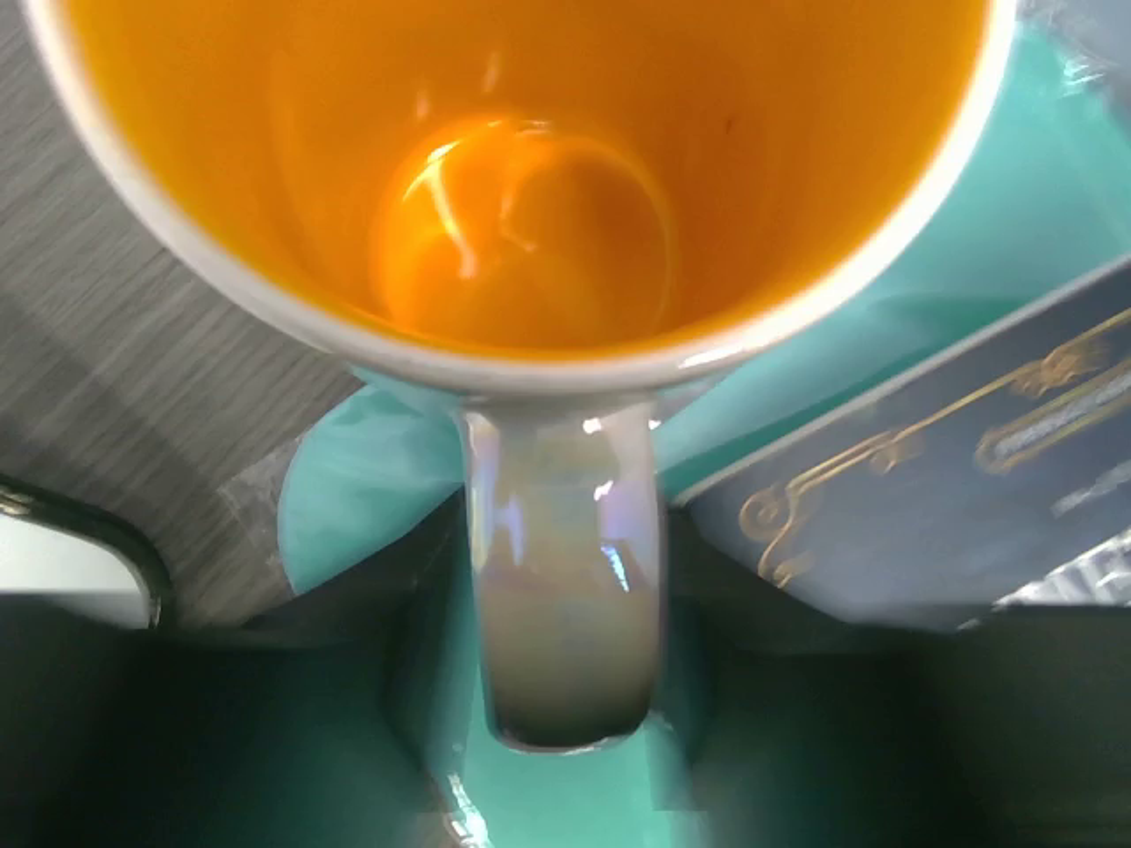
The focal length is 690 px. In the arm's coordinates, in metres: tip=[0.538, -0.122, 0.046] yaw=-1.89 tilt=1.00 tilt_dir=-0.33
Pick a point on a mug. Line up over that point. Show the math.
Mug: at (531, 212)
Going straight down, the gripper lands at: (555, 507)
Gap right in the image ≈ -0.006 m
Gap up in the image ≈ 0.071 m
Image right, in the arm's axes = (cos(yaw), sin(yaw)) = (cos(-1.89), sin(-1.89)) = (-0.314, -0.949)
Image up, in the arm's axes = (-sin(yaw), cos(yaw)) = (0.949, -0.314)
Move = gap right × image right + gap up × image up = -0.006 × (-0.314, -0.949) + 0.071 × (0.949, -0.314) = (0.069, -0.017) m
Target = tip + move = (0.538, -0.122) + (0.069, -0.017) = (0.607, -0.139) m
Distance to move = √(0.069² + (-0.017)²) = 0.071 m
Lined up to begin with (within 0.02 m)? 0.071 ≥ 0.02, so no
